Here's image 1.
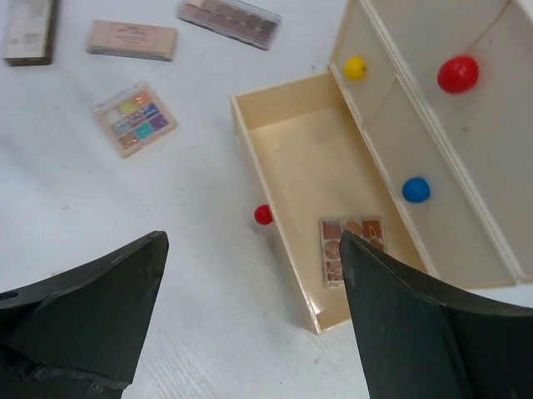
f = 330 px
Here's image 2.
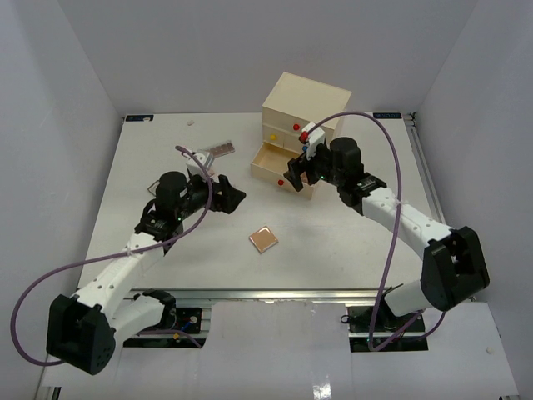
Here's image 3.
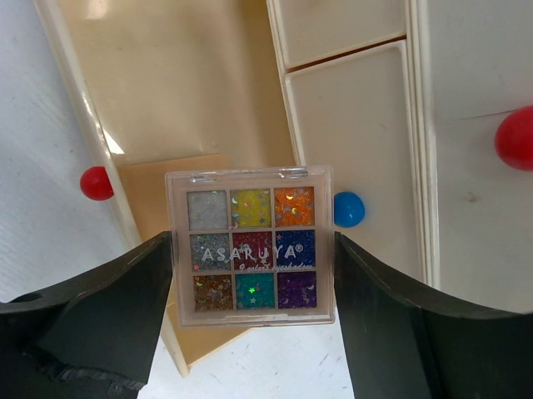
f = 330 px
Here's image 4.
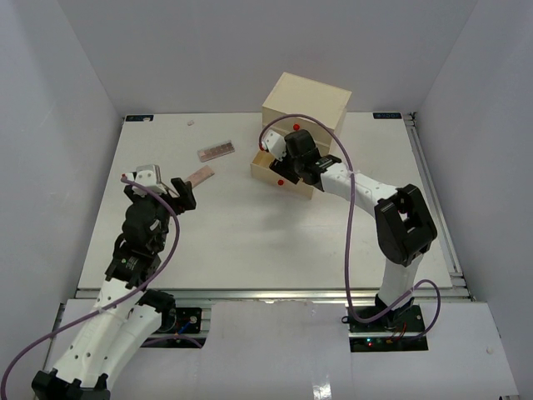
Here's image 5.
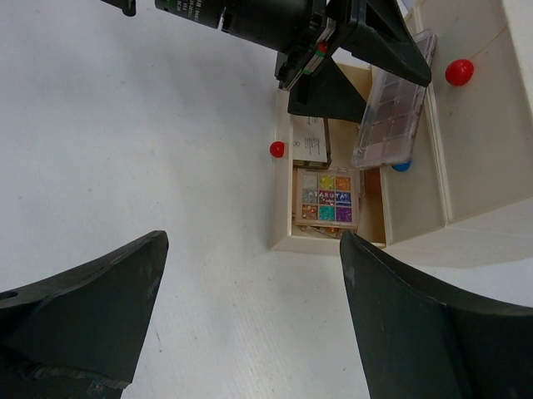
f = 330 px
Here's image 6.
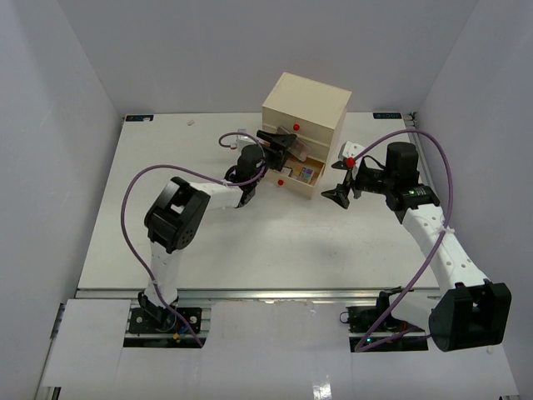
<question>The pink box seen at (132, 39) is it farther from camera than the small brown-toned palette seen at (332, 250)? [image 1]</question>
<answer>Yes.</answer>
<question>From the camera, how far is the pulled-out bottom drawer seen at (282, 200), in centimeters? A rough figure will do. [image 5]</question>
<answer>35</answer>
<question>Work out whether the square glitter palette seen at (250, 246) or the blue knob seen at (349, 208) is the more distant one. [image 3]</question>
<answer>blue knob</answer>
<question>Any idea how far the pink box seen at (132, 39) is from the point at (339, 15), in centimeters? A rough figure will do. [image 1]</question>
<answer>27</answer>
